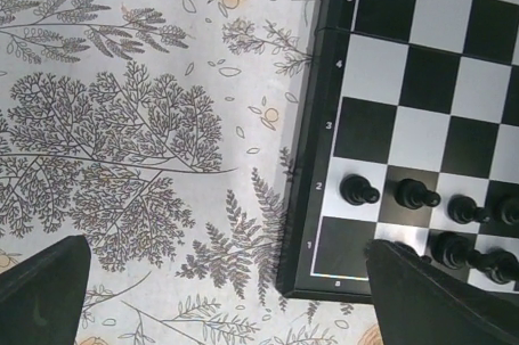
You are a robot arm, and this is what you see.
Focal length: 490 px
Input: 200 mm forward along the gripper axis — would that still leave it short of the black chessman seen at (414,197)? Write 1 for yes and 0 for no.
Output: 0
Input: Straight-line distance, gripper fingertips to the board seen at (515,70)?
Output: 212 mm.
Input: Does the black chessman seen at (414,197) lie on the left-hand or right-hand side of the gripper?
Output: Right.
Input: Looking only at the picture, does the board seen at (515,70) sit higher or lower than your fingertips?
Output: Higher.
